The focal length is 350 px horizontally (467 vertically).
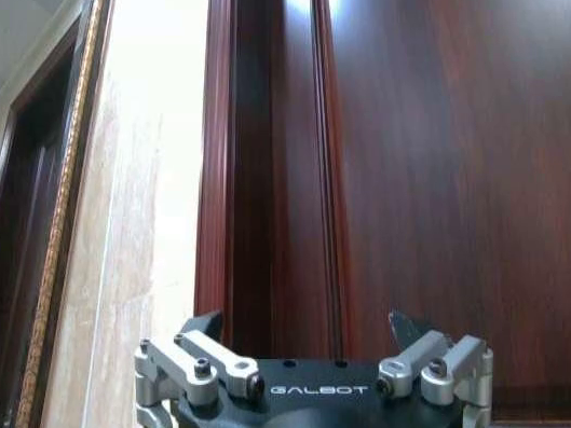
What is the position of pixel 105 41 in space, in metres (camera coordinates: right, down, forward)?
(-0.507, -0.367, 0.984)

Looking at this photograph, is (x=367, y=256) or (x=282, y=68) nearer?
(x=367, y=256)

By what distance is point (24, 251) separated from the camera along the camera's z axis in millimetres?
1555

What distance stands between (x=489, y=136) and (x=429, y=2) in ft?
0.715

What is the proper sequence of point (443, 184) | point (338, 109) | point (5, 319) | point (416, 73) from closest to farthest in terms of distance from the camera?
point (443, 184), point (416, 73), point (338, 109), point (5, 319)

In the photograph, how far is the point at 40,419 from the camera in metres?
0.708

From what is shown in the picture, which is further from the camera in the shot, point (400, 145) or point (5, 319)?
point (5, 319)

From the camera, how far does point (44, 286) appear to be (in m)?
0.738

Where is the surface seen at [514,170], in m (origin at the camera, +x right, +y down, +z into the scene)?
(0.297, -0.042, 0.445)

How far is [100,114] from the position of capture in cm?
94.6

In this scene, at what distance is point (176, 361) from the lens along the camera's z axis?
5.45 inches

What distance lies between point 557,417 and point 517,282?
113 millimetres

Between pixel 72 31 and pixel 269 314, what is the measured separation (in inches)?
51.31

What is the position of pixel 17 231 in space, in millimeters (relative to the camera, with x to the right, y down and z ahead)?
(-1240, 59, 1634)

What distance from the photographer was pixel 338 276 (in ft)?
1.891

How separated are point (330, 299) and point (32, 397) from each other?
1.967ft

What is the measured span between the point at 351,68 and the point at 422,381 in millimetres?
587

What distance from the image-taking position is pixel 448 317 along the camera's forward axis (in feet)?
1.505

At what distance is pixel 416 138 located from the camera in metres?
0.541

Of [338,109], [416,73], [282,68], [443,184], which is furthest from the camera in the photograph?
[282,68]

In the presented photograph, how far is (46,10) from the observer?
161.3cm

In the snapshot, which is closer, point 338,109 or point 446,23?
point 446,23

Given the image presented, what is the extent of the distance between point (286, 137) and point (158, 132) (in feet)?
1.132
